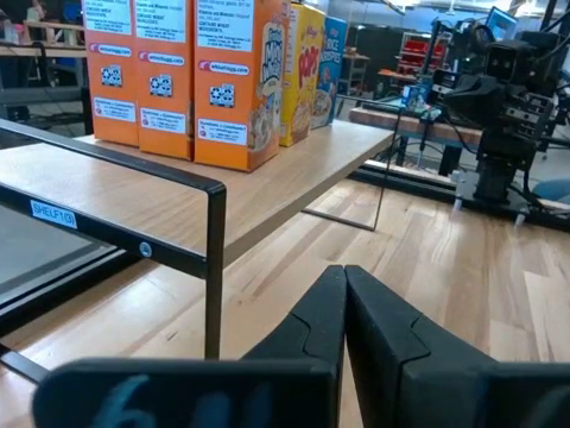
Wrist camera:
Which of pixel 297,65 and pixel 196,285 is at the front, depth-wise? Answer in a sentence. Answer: Of pixel 196,285 and pixel 297,65, the one nearer the lens is pixel 297,65.
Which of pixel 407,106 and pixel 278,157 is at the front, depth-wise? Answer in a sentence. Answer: Of pixel 278,157 and pixel 407,106, the one nearer the lens is pixel 278,157.
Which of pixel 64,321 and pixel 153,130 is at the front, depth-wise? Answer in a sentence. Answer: Of pixel 153,130 and pixel 64,321, the one nearer the lens is pixel 153,130.
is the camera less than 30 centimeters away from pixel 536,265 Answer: no
